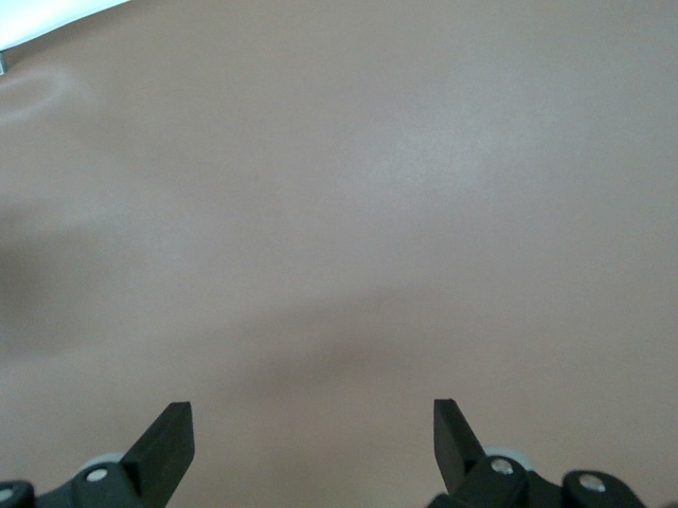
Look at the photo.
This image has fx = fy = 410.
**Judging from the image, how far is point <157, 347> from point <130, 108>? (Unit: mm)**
Around 406 millimeters.

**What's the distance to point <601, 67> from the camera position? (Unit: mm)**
It's 586 millimeters away.

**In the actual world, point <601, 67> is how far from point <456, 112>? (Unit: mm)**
It comes to 212 millimeters.

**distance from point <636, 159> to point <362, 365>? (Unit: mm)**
It comes to 517 millimeters.

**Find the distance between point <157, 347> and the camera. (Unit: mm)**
About 708 millimeters.

